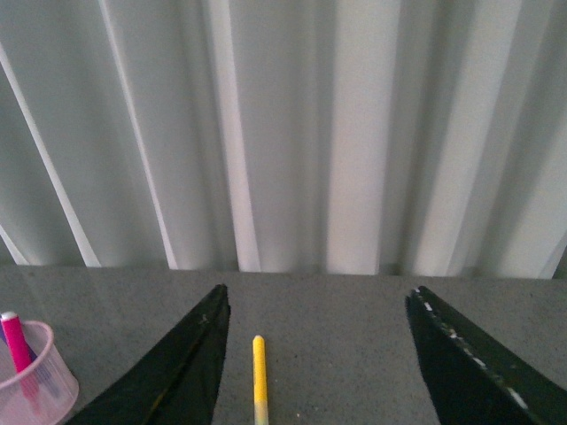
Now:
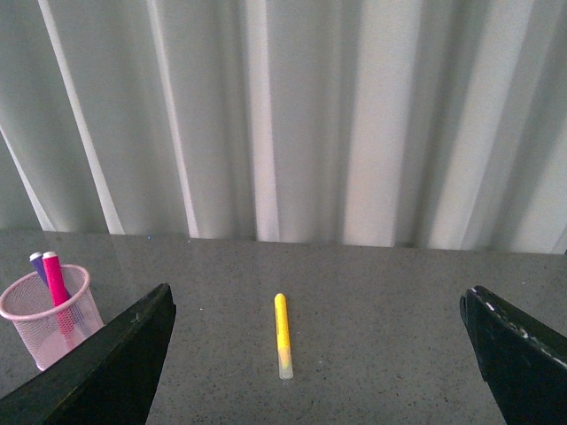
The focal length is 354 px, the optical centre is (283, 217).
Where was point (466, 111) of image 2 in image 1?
[447, 140]
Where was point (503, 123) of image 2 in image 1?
[486, 151]
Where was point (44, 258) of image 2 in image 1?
[3, 320]
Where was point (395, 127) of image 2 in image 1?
[374, 158]
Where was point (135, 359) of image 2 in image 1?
on the gripper
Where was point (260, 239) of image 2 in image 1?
[240, 269]
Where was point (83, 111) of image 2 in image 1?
[47, 147]
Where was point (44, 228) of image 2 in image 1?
[17, 262]
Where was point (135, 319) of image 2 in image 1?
on the gripper
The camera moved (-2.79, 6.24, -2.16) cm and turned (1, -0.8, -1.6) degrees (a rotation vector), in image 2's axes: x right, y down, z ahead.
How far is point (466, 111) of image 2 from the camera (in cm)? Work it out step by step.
Match in image 1: (447, 140)
Lens distortion: small
With the camera's turn undone = (447, 140) rotated by (-1, 0.8, 1.6) degrees = (454, 151)
Parallax in y = 151 - 111 = 40 px
Pixels from centre = 151 - 217 = -66 px
Depth = (focal length × move down - pixels from centre × move ahead) / parallax = (354 × 6.24 - (-66) × (-2.16)) / 40 = (2208.96 - 142.56) / 40 = 2066.4 / 40 = 51.7 cm
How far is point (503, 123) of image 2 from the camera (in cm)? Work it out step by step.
Match in image 1: (486, 151)
Lens distortion: small
With the camera's turn undone = (486, 151) rotated by (-1, 0.8, 1.6) degrees = (494, 163)
Parallax in y = 163 - 123 = 40 px
Pixels from centre = 163 - 217 = -54 px
Depth = (focal length × move down - pixels from centre × move ahead) / parallax = (354 × 6.24 - (-54) × (-2.16)) / 40 = (2208.96 - 116.64) / 40 = 2092.32 / 40 = 52.3 cm
